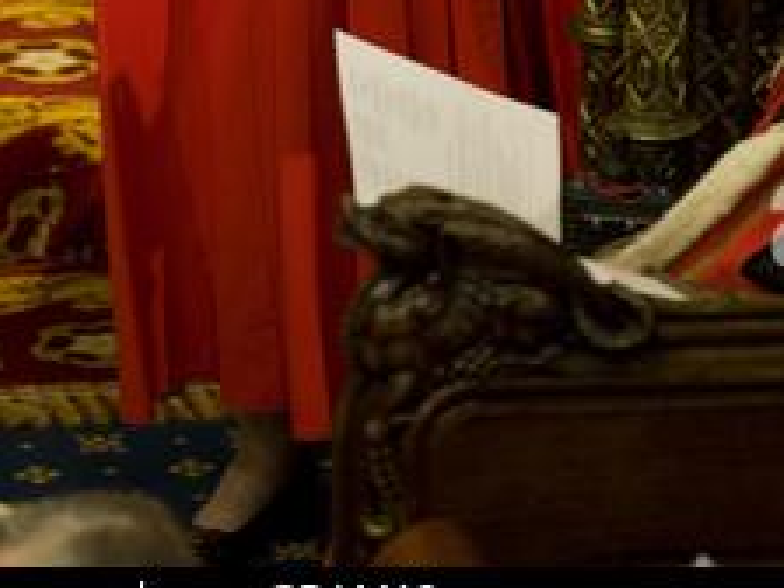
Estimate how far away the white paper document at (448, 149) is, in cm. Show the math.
Edges: (342, 117), (561, 158)
Actual size: about 23.2 cm
Size in pixels = sqrt((561 - 342)^2 + (158 - 117)^2) = 223 px
Focal length: about 11510 px
Depth = focal length * actual size / size in pixels = 11510 * 23.2 / 223 = 1197.5 cm
